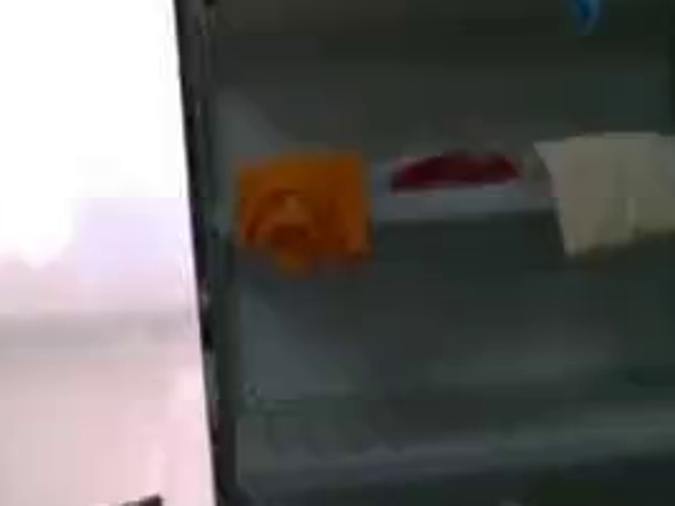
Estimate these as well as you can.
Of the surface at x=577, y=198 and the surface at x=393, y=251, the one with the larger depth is the surface at x=393, y=251.
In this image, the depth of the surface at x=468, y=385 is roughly 1.53 m.
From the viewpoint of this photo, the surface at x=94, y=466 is 1.70 m away.
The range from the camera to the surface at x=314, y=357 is 1.52 m.
